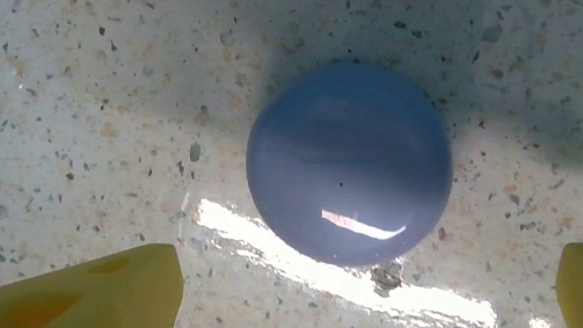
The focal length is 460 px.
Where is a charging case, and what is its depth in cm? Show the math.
Position in the image: (348, 162)
Edge pixels: (279, 237), (423, 92)
Size in pixels = sqrt((423 - 279)**2 + (237 - 92)**2) = 204 px
True size ~ 4.8 cm
Depth = focal length * true size / size in pixels = 460 * 4.8 / 204 = 10.8 cm
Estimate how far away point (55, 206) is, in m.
0.136
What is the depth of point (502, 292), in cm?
12.3
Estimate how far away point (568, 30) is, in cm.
10.8
